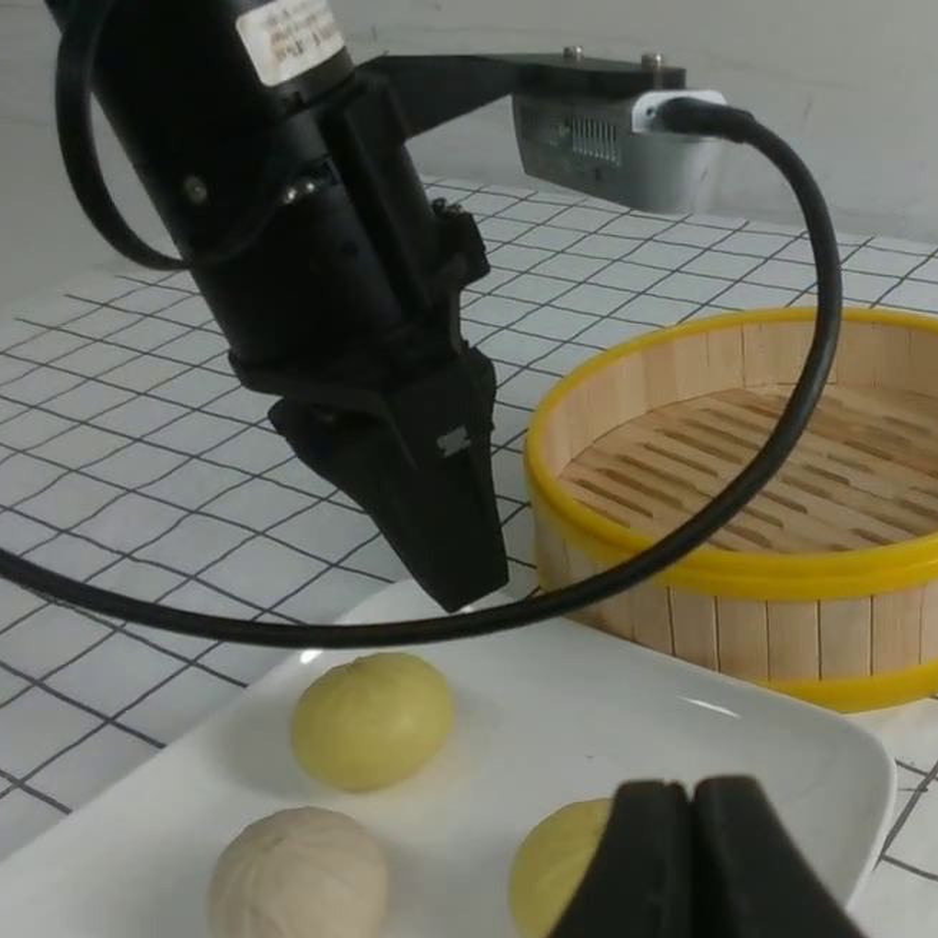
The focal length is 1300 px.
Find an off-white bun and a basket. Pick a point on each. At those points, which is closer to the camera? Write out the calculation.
Off-white bun: pixel (298, 892), depth ~ 36.4 cm
Basket: pixel (871, 584), depth ~ 44.0 cm
Comparison: 36.4 < 44.0
Answer: off-white bun
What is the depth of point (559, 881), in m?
0.357
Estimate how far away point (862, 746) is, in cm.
41.8
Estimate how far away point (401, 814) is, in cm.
43.5
